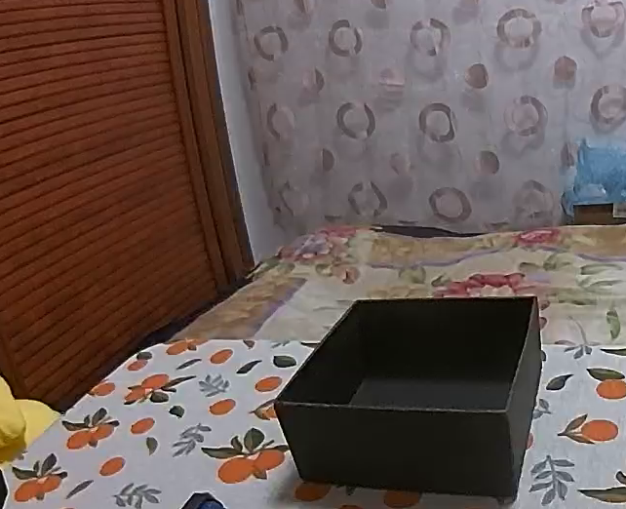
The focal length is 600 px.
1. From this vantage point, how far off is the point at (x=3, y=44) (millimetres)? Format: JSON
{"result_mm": 955}
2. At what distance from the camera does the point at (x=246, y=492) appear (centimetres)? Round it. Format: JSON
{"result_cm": 34}
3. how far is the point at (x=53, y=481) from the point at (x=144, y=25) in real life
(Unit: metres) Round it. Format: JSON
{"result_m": 1.17}
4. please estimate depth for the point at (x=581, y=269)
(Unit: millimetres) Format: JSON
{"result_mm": 1234}
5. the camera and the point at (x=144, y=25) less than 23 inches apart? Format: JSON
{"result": false}
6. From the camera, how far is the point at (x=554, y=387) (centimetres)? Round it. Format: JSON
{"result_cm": 36}
